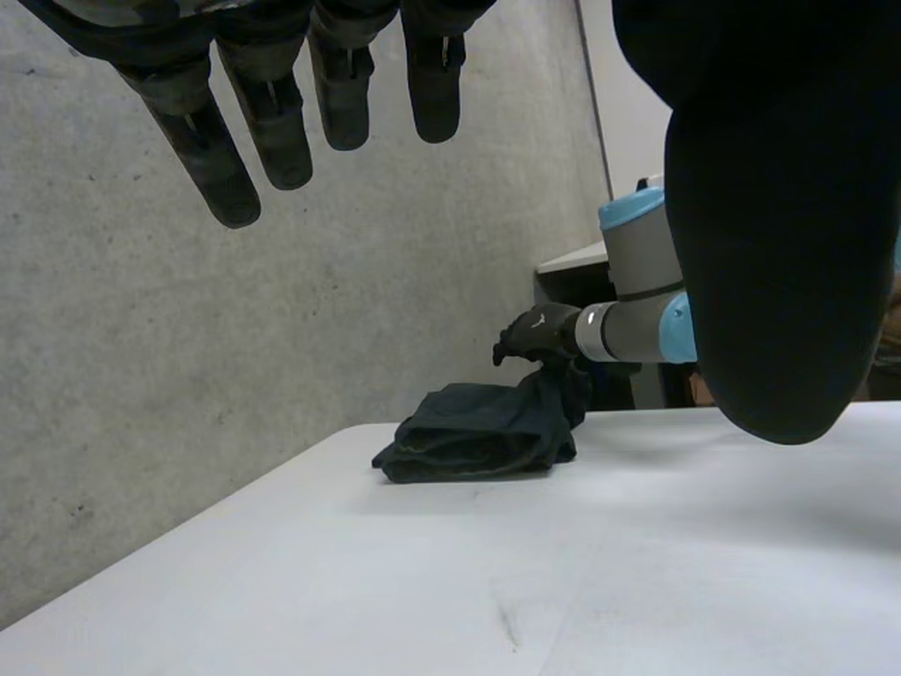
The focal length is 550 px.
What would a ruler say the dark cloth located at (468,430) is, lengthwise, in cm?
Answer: 23.4 cm.
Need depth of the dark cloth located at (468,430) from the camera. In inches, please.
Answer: 23.5 in.
